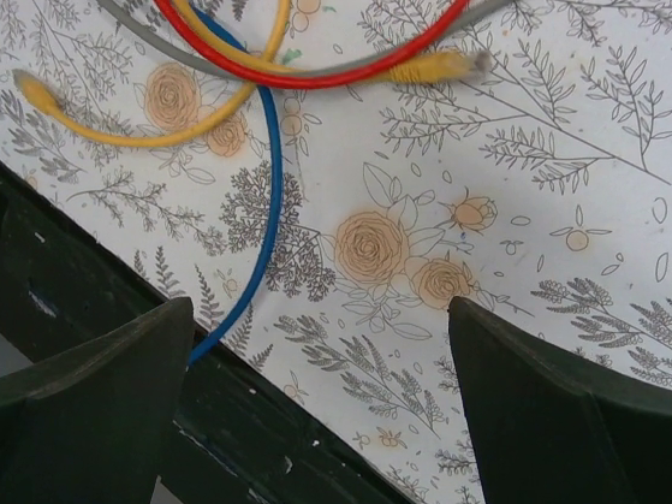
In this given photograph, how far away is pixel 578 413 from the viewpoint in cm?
7.5

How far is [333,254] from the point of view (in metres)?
0.257

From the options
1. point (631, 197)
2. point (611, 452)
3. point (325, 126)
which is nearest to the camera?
point (611, 452)

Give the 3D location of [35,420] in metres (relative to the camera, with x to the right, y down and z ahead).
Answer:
(-0.045, 0.025, 0.068)

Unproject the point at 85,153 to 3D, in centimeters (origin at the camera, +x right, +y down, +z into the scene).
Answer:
(-16.5, -6.5, 30.5)

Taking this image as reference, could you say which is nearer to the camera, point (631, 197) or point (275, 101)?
point (631, 197)

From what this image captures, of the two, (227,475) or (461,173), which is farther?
(227,475)

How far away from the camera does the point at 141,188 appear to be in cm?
29.4

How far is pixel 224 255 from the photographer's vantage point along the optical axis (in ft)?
0.927

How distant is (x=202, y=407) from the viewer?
0.315 metres

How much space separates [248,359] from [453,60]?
20.2cm

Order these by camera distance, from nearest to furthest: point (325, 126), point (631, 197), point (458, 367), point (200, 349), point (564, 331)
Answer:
point (458, 367), point (631, 197), point (564, 331), point (325, 126), point (200, 349)

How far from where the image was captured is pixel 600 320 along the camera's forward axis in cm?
21.7

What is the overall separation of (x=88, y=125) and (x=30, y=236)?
0.351 ft

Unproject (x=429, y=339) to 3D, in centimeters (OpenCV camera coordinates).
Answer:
(4.9, 4.6, 24.8)

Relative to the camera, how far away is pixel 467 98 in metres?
0.218

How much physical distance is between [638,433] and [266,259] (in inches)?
8.76

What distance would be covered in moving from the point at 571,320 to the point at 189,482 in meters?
0.274

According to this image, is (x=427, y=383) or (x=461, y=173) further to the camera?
(x=427, y=383)

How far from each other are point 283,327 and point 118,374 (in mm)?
184

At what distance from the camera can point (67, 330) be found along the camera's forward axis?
346 mm

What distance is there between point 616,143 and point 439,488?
198 millimetres

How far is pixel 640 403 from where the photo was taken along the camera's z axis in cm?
7.1
